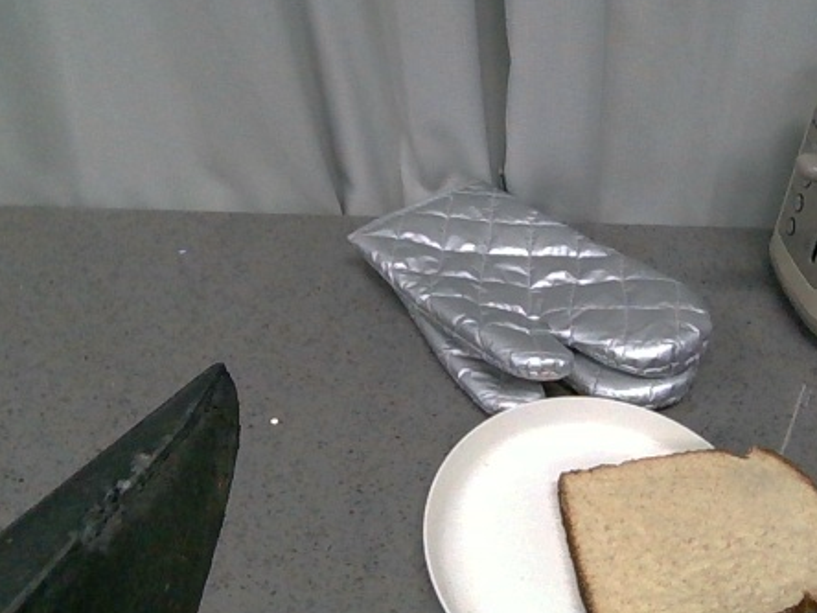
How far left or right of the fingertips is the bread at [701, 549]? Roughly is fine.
4 inches right
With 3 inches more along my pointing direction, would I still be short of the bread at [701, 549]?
yep
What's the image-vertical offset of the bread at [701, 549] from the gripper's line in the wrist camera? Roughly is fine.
10 inches down
